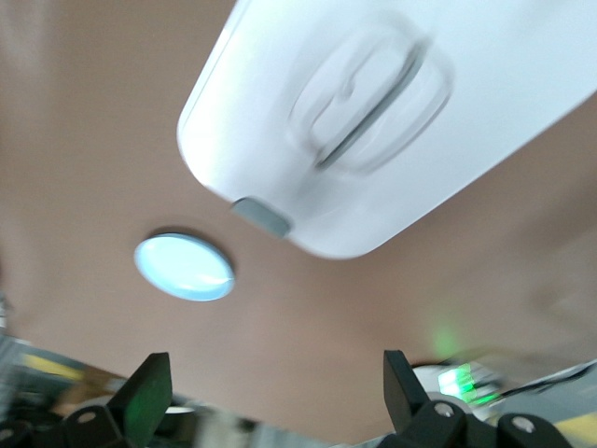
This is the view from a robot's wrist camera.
pixel (165,321) depth (from camera): 86.2 cm
distance camera to pixel (331,150): 31.9 cm
depth to pixel (49,211): 65.5 cm
less depth (pixel (108,204) vs pixel (119,87)): pixel (119,87)
